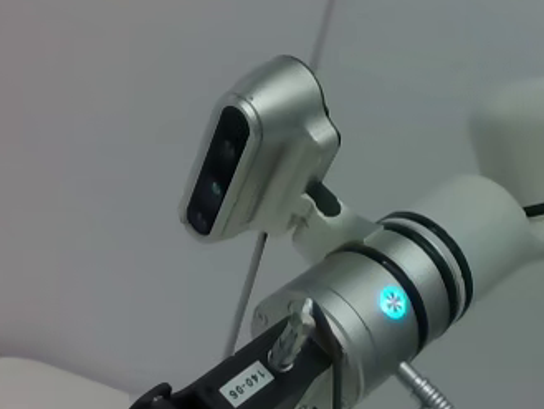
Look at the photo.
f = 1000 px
How far is the surface at column 386, row 32 from me, looking through this camera?
A) 82.1 cm
B) 49.2 cm
C) 137.0 cm
D) 228.5 cm
Answer:
A) 82.1 cm
Give me the range from the camera to the surface at column 32, row 154.
A) 90.9 cm
B) 135.1 cm
Answer:
A) 90.9 cm
Find the distance between the surface at column 90, row 363 and the surface at column 386, row 32.
A) 59.4 cm
B) 143.5 cm
C) 92.3 cm
D) 38.2 cm
Answer:
D) 38.2 cm
I'd like the distance from the camera to the surface at column 57, row 391.
A) 81.5 cm
B) 146.6 cm
Answer:
A) 81.5 cm
What's the camera's distance to the surface at column 161, row 19?
A) 51.9 cm
B) 148.0 cm
C) 250.0 cm
D) 87.6 cm
Answer:
D) 87.6 cm
Range to the surface at column 90, row 363?
A) 50.9 cm
B) 88.9 cm
Answer:
B) 88.9 cm
Checking: how far is the surface at column 250, row 280 from the surface at column 533, row 394?
A) 13.9 cm
B) 4.3 cm
C) 25.0 cm
D) 7.8 cm
Answer:
C) 25.0 cm
How far does the camera sit from the surface at column 533, row 394?
A) 319.3 cm
B) 158.8 cm
C) 79.0 cm
D) 39.3 cm
Answer:
C) 79.0 cm
